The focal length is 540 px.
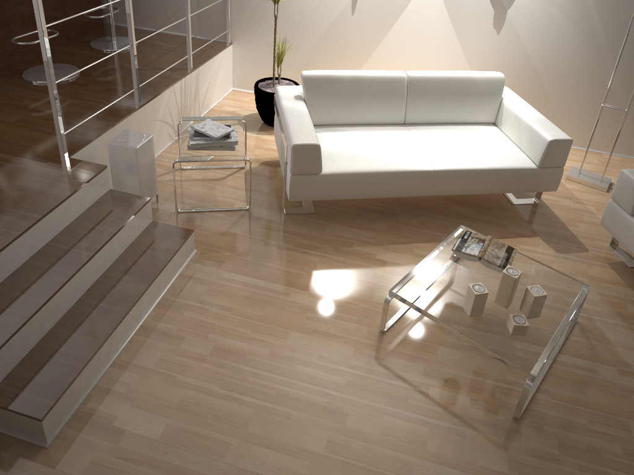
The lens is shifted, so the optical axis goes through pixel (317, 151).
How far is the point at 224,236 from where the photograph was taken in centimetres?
319

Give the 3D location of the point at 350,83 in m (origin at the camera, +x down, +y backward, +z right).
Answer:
(-0.45, -3.64, 0.22)

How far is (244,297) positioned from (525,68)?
9.71 feet

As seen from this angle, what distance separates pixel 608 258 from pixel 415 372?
5.22 ft

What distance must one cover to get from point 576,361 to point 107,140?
9.30 ft

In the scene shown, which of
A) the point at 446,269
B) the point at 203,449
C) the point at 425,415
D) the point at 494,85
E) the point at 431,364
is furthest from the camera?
the point at 494,85

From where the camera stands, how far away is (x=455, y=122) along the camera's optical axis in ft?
12.7

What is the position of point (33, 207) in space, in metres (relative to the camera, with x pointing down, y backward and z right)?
(0.27, -2.57, -1.34)

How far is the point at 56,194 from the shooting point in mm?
2674

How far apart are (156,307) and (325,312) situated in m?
0.84

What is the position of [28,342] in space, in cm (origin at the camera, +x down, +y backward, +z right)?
(78, -220, -117)

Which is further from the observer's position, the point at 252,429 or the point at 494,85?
the point at 494,85

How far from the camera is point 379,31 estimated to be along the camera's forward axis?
4.55m

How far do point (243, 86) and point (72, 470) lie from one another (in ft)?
11.9

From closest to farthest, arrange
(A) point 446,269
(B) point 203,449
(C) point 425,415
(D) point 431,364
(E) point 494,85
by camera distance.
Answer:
(B) point 203,449 → (C) point 425,415 → (D) point 431,364 → (A) point 446,269 → (E) point 494,85

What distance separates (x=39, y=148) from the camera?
10.0 ft

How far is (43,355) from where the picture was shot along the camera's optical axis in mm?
2199

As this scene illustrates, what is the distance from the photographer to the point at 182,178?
372cm

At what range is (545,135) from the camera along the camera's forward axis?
3.38 m

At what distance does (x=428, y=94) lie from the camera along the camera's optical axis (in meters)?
3.75

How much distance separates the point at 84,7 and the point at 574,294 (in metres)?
4.45

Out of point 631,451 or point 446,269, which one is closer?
point 631,451

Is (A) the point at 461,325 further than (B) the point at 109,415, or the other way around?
(A) the point at 461,325
